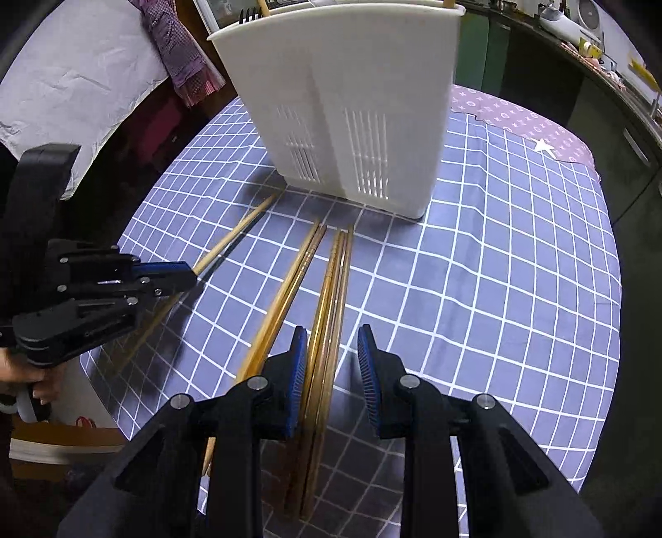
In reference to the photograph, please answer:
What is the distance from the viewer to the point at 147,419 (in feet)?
0.539

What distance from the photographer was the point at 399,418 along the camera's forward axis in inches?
2.65

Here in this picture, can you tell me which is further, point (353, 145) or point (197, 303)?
point (197, 303)

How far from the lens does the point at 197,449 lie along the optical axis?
0.053m

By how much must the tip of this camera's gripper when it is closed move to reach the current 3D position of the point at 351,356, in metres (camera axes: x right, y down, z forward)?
(0.014, 0.018, 0.033)

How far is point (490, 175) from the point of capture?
7.79 inches

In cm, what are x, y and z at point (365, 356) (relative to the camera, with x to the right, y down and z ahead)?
(1.6, 3.5, 10.4)

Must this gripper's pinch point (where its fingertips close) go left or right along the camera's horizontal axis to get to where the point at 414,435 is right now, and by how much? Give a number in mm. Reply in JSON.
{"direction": "right", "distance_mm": 22}

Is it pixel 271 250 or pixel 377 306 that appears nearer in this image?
pixel 377 306

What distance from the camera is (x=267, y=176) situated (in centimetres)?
24.5

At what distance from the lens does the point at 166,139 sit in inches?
39.79

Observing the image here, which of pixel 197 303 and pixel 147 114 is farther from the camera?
pixel 147 114

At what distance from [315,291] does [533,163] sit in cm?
27.5

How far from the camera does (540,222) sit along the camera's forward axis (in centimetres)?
17.0

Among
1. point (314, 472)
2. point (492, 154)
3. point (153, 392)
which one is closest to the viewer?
point (314, 472)

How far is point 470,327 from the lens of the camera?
0.153 meters

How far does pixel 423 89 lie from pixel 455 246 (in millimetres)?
121

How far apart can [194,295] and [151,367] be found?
0.085 meters

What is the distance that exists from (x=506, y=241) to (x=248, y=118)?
359mm

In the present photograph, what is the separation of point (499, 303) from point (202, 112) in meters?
1.538

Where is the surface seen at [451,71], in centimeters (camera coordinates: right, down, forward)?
(5.5, -9.0, 7.7)

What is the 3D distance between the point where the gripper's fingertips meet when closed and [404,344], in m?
0.058

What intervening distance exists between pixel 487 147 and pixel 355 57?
20.6cm

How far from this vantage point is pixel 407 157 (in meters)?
0.137

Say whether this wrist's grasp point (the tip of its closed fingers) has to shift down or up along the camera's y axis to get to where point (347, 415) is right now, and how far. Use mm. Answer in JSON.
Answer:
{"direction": "down", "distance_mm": 56}

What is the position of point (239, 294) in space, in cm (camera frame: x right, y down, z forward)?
(-7.1, 1.7, 19.7)

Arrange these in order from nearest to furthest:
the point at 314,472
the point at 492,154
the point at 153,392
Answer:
the point at 314,472 → the point at 153,392 → the point at 492,154
